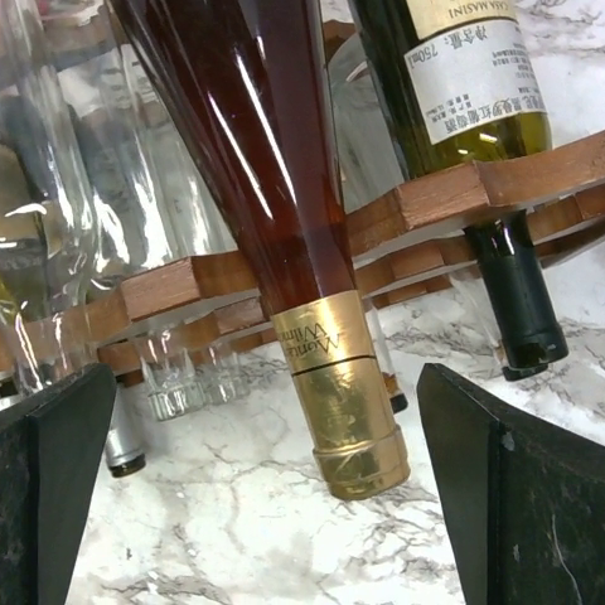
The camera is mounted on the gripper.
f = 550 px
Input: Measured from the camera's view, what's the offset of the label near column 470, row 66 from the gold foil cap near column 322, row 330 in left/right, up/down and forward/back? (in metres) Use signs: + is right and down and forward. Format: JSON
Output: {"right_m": 0.073, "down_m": -0.116, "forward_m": 0.082}
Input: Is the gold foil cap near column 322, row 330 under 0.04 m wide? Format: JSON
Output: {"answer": true}
